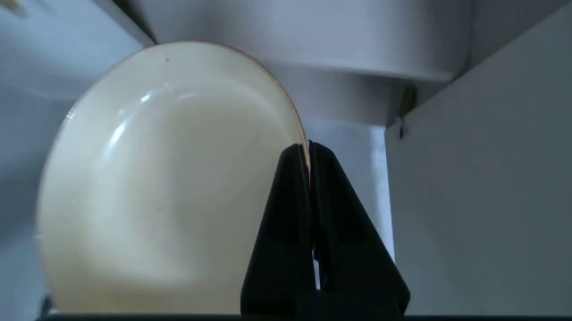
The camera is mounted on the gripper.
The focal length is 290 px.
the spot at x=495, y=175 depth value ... 31.6 centimetres
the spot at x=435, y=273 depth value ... 45.0 centimetres
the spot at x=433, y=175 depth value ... 45.9 centimetres
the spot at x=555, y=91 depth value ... 24.2 centimetres
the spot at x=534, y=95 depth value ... 26.4 centimetres
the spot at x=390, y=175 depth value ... 65.6 centimetres
